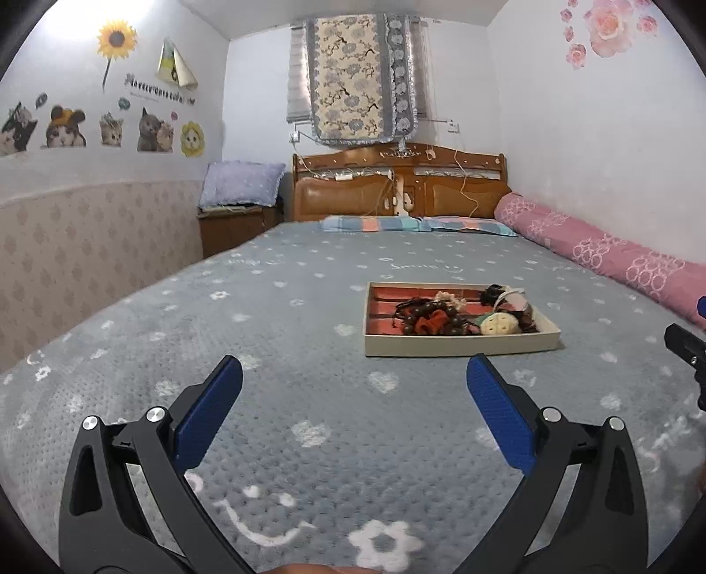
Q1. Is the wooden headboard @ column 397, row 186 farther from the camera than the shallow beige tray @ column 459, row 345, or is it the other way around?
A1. The wooden headboard

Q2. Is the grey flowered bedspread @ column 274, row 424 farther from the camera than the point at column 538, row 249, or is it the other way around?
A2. The point at column 538, row 249

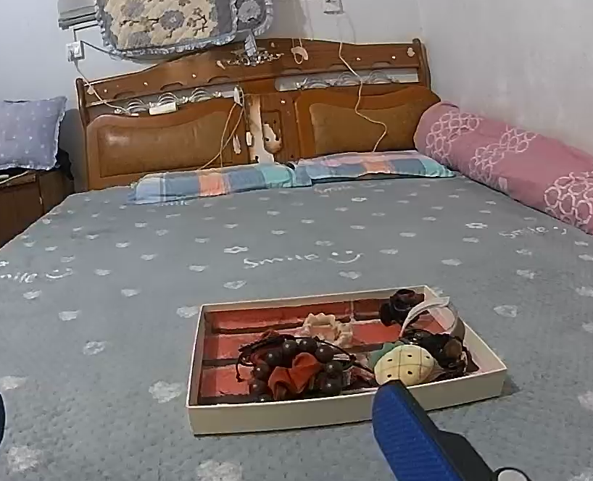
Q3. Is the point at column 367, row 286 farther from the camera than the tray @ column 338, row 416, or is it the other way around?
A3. The point at column 367, row 286

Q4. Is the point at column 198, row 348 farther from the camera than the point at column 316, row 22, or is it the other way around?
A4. The point at column 316, row 22

